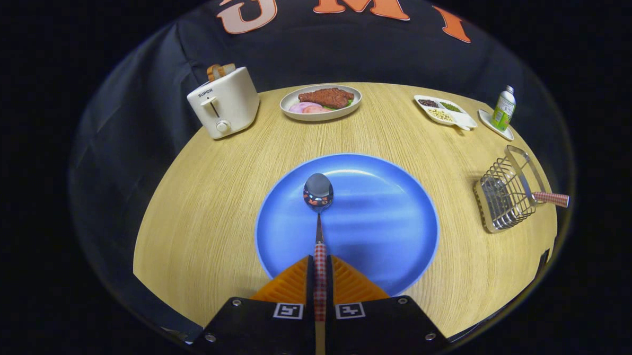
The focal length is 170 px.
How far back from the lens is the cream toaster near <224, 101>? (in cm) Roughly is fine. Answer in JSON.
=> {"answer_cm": 30}
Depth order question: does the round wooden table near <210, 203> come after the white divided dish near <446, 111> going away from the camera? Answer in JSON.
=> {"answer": false}
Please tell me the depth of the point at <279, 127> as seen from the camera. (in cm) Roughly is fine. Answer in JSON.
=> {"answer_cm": 37}
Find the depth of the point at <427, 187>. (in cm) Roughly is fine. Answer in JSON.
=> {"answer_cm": 21}
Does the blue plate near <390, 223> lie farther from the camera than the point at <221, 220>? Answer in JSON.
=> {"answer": false}
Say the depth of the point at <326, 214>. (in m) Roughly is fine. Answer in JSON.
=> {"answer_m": 0.20}
